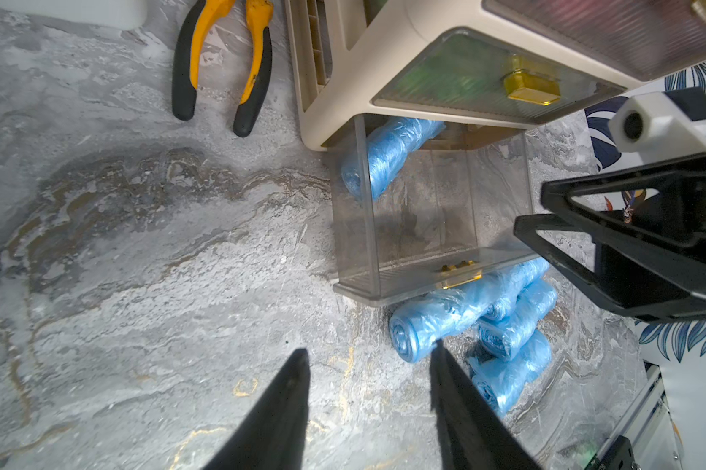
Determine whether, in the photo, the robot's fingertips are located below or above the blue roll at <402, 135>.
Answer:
below
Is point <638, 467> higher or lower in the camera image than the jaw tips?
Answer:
lower
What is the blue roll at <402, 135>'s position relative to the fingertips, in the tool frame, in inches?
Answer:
0.9 in to the right; 1.4 in up; 6.1 in forward
